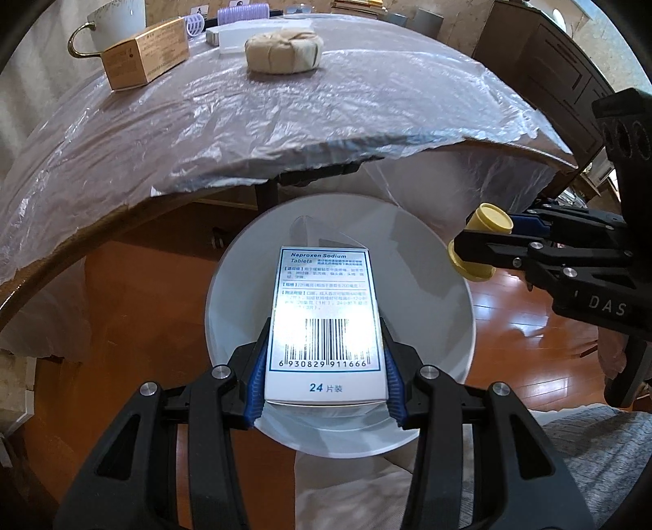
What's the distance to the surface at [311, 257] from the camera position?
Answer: About 11.7 cm.
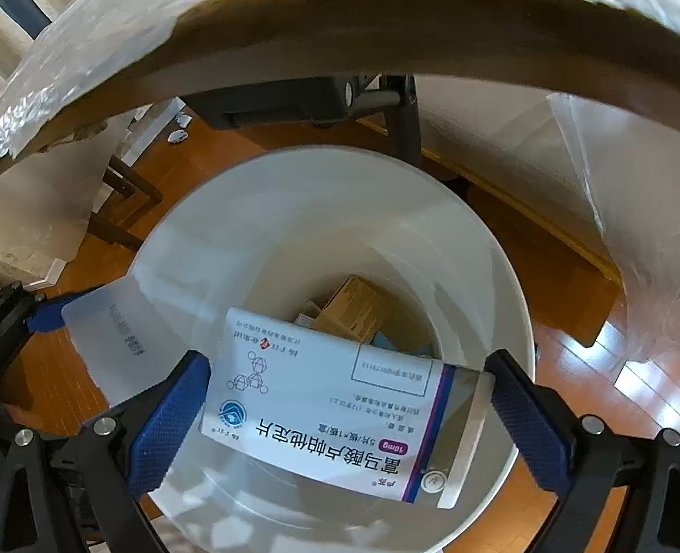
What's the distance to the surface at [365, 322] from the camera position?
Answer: About 33.7 cm.
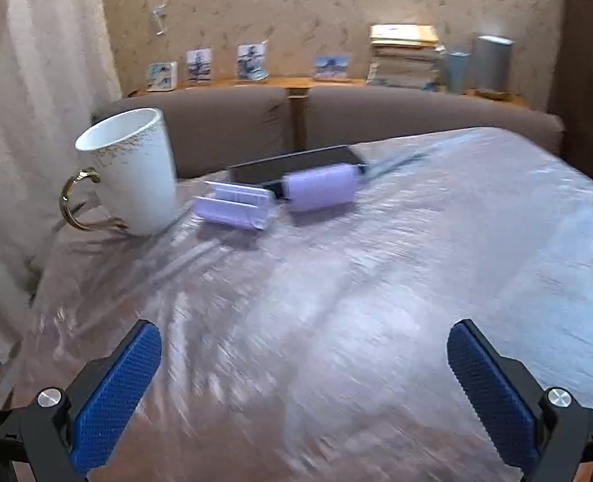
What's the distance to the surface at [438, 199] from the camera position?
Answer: About 34.9 cm.
